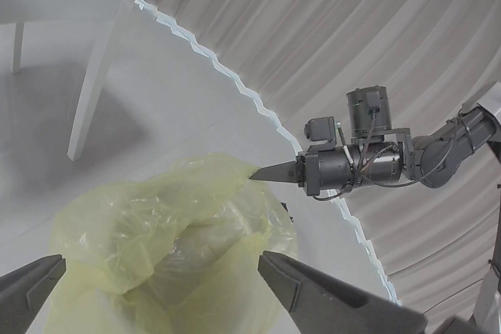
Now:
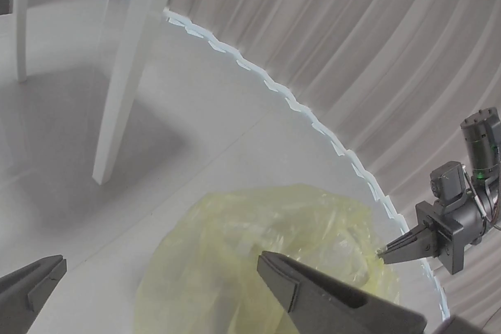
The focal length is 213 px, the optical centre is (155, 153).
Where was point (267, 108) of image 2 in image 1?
[232, 109]
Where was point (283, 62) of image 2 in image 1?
[255, 69]
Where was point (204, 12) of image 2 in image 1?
[189, 15]
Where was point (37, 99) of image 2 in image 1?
[27, 89]
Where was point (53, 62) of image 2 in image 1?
[43, 56]
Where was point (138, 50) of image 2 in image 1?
[99, 70]
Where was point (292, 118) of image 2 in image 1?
[255, 121]
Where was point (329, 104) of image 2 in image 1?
[294, 110]
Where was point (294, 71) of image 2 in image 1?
[265, 77]
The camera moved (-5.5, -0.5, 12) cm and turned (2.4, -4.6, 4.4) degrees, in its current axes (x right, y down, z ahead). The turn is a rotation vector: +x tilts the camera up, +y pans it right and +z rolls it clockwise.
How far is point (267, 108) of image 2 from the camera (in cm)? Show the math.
Same point in image 1: (232, 109)
Lens distortion: too large to triangulate
Estimated depth ≈ 91.5 cm
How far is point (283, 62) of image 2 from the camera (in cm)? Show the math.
Same point in image 1: (255, 69)
Lens distortion: too large to triangulate
Estimated depth ≈ 108.8 cm
